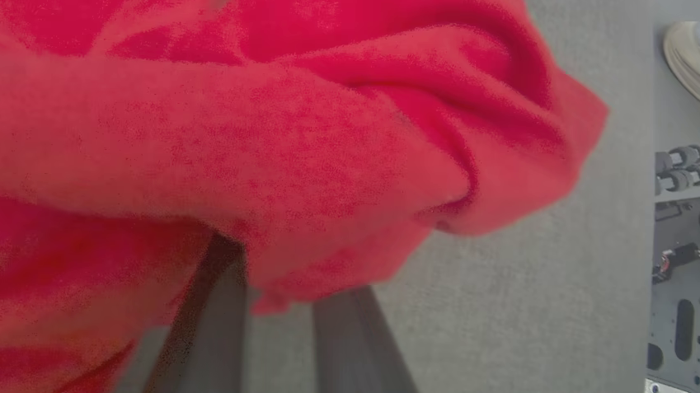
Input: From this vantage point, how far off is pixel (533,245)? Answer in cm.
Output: about 16.4 cm
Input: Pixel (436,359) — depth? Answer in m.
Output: about 0.140 m
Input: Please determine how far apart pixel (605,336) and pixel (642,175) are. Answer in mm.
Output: about 78 mm
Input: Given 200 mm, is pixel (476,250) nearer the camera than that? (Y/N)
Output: Y
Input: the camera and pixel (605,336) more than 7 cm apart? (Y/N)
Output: Y
